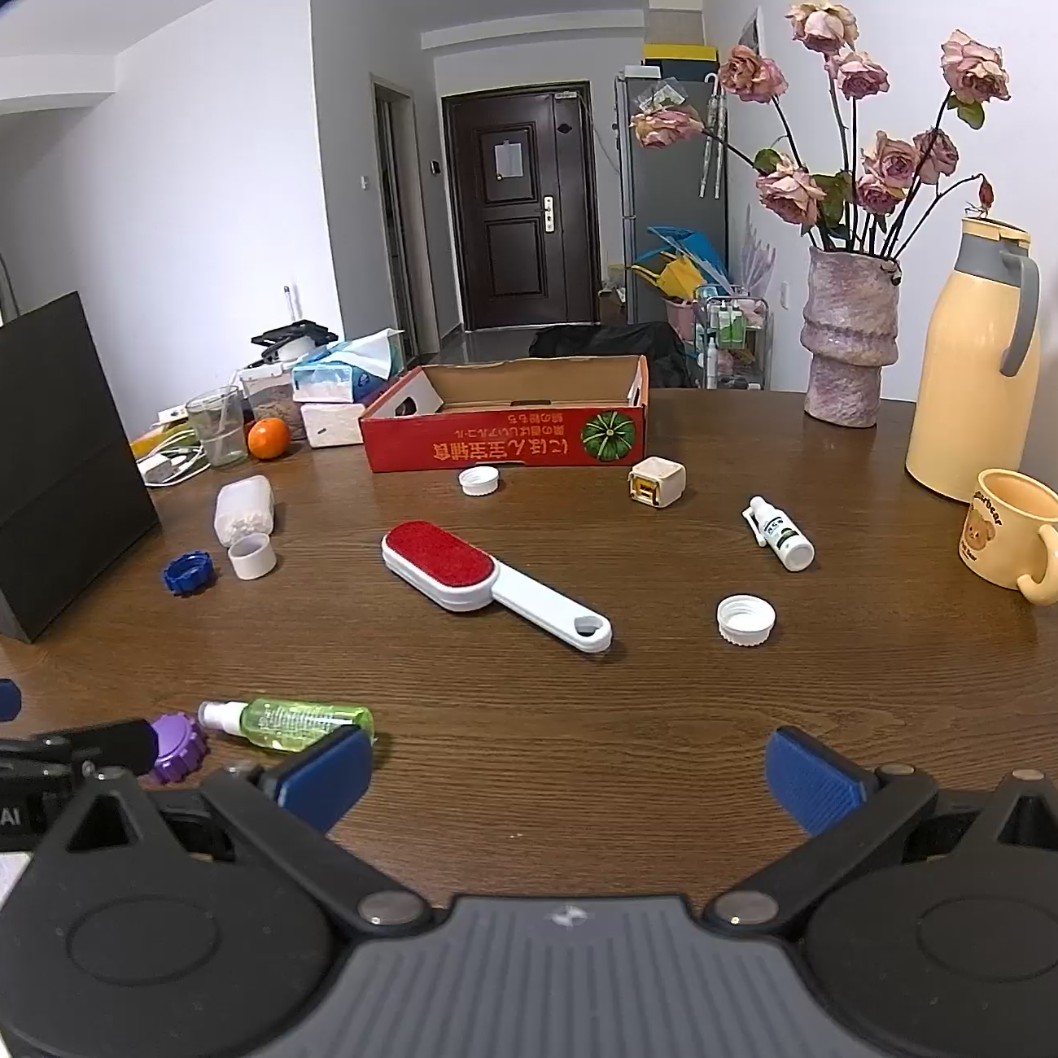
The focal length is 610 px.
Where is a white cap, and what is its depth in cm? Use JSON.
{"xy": [747, 618], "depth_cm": 41.5}
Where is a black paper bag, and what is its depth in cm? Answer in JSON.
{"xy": [69, 519], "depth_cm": 50.3}
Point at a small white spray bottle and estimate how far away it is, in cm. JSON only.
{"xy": [770, 523], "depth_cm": 50.2}
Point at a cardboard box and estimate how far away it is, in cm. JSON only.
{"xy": [457, 435], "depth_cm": 65.3}
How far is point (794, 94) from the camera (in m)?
1.337
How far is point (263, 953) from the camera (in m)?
0.044
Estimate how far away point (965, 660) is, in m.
0.381
